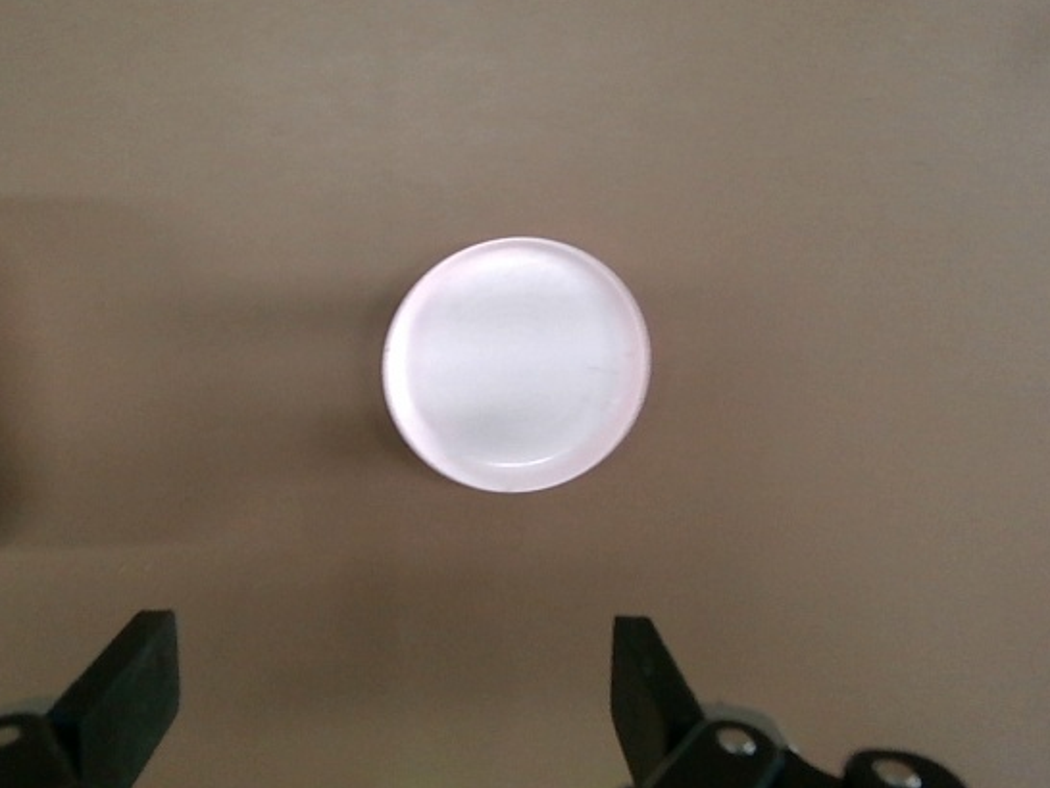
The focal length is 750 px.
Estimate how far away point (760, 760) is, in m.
0.101
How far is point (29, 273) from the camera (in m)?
0.512
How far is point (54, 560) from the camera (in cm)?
56.5
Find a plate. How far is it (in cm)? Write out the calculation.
Position in the image: (516, 360)
Opposite edges: (383, 365), (650, 365)
Size in pixels = 650 - 383 = 267 px
Real size ≈ 18.9 cm
Depth = focal length × real size / size in pixels = 750 × 18.9 / 267 = 53.1 cm
